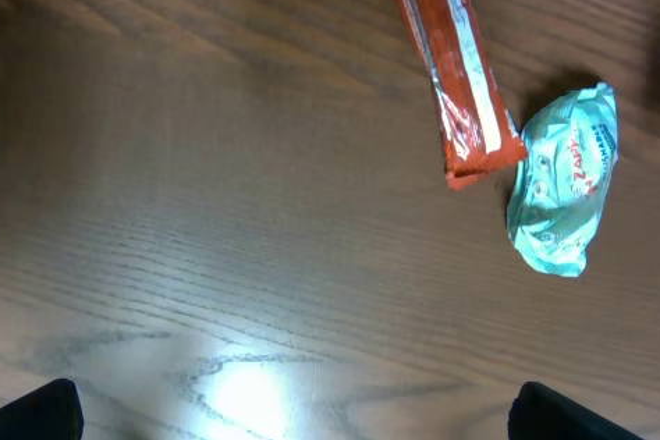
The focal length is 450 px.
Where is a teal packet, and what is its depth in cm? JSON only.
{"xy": [554, 210], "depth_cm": 28.3}
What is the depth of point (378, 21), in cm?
28.0
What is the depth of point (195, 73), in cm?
27.8
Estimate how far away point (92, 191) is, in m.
0.289
